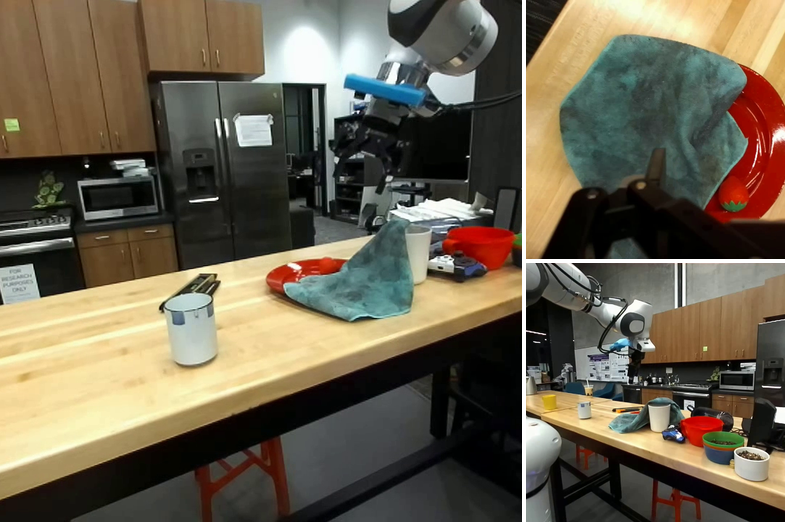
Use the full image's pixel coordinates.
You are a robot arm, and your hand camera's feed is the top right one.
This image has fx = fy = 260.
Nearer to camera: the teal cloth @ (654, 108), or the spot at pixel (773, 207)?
Should be the teal cloth @ (654, 108).
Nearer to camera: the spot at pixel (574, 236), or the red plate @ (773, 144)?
Should be the spot at pixel (574, 236).
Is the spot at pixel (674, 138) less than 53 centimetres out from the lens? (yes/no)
yes
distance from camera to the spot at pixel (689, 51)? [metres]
Depth: 0.339 metres.
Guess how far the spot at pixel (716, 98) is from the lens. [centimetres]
35.4 centimetres.
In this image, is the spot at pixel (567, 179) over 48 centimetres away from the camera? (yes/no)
no
